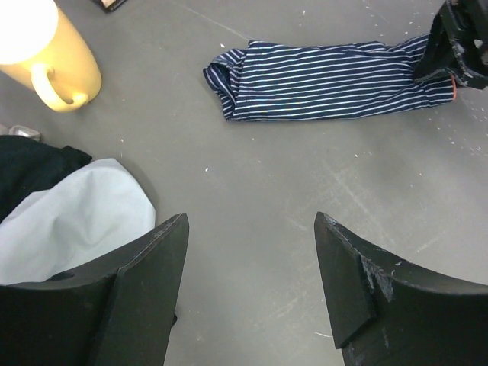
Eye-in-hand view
Operator: Which side of the frame should the arm head for if it wants to touch the yellow mug: left or right?
A: left
B: right
Robot: A
Operator: Seen from the wrist camera, if the arm fetches the yellow mug and brings it back to the gripper's starting point, is the trip back a move to the left?
A: no
B: yes
Robot: A
